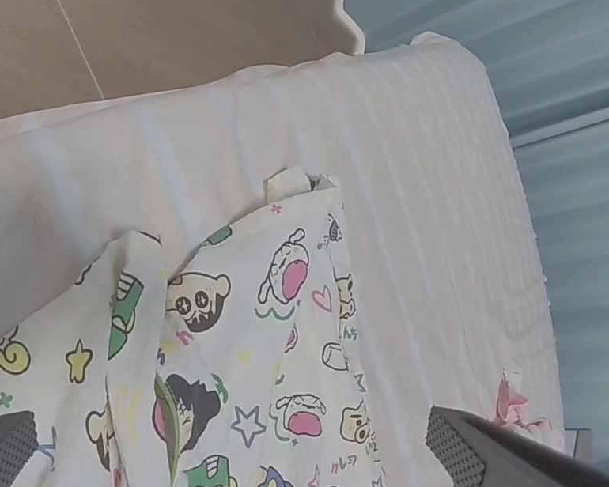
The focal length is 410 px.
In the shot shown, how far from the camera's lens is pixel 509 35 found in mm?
1132

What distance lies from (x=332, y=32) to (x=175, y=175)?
1258 mm

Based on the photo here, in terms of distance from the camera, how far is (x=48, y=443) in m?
0.170

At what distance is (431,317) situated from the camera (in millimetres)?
519

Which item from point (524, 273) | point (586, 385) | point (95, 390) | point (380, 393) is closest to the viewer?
point (95, 390)

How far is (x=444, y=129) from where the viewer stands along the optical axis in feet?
2.215

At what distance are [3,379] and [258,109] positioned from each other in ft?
0.940

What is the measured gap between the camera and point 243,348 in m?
0.268

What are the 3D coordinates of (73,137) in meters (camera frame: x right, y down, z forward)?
(-0.142, -0.065, 0.223)

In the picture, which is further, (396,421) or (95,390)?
(396,421)

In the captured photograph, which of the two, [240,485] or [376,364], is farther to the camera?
[376,364]

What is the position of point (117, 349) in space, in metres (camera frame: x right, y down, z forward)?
(-0.100, 0.060, 0.205)

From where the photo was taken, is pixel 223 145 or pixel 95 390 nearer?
pixel 95 390

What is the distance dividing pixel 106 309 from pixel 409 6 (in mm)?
1411

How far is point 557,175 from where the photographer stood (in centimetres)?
123.0

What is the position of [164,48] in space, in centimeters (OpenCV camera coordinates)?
(-29.0, -42.0, 78.5)

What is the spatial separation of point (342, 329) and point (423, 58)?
572 mm

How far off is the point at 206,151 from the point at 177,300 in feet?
0.381

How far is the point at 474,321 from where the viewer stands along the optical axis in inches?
24.79

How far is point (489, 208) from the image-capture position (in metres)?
0.783

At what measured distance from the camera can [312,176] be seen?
1.248 ft

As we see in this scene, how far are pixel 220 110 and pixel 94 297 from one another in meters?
0.185

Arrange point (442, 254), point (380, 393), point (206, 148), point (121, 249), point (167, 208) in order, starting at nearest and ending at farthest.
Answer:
point (121, 249)
point (167, 208)
point (206, 148)
point (380, 393)
point (442, 254)
